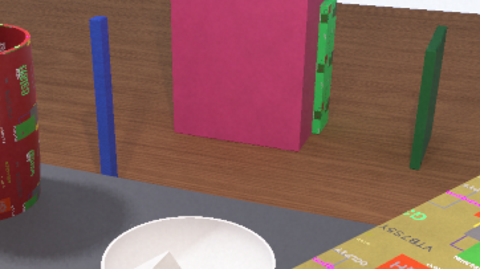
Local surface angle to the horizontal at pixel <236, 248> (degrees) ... 58
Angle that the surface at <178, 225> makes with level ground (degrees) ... 76
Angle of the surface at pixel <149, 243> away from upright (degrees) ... 29
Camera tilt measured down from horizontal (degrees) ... 23
